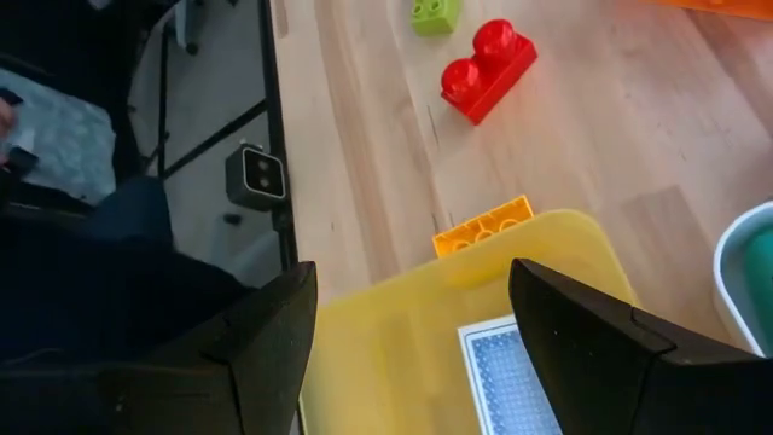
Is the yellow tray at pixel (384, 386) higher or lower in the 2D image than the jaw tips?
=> lower
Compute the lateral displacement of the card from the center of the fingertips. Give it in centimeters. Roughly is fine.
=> right 6
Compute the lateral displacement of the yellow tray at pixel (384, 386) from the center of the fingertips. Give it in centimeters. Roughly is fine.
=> left 1
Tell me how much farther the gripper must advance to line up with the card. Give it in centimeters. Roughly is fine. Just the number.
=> 7
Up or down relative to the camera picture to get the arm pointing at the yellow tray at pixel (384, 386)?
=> down
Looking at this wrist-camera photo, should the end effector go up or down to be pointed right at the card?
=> down
